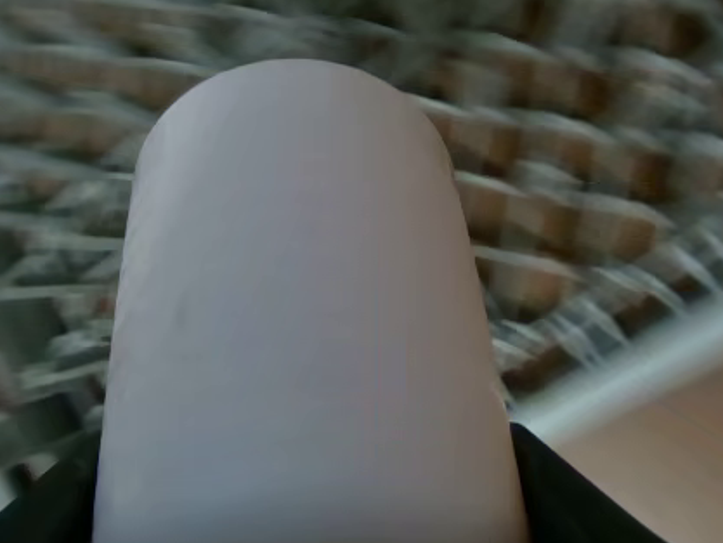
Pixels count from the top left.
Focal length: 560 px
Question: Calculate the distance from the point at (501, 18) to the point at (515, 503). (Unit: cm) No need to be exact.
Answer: 29

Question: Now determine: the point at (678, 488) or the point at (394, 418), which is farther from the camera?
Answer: point at (678, 488)

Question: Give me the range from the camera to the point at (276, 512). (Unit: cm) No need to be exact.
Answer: 6

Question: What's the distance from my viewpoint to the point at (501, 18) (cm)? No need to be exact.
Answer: 31

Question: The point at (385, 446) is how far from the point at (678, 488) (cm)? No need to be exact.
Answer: 31

